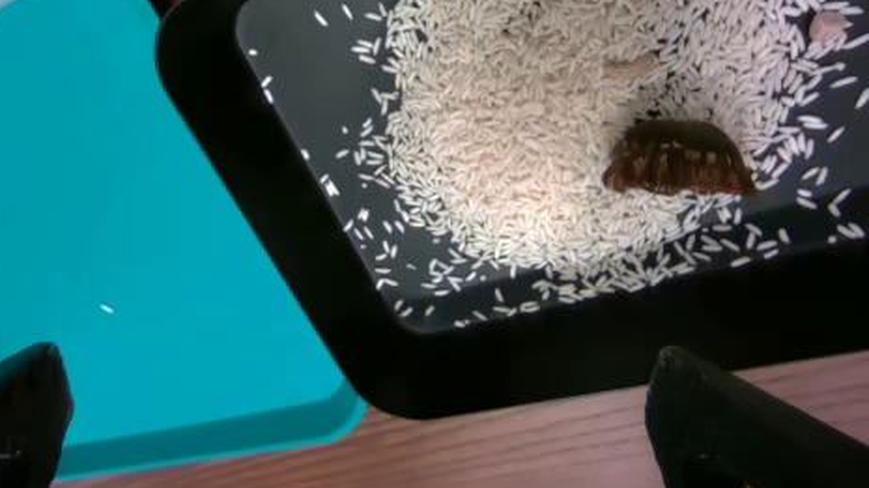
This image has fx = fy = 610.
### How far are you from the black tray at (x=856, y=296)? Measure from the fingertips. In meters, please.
Estimated at 0.202 meters.

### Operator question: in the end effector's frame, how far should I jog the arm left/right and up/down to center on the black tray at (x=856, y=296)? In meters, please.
You'd move 0.169 meters right and 0.056 meters down.

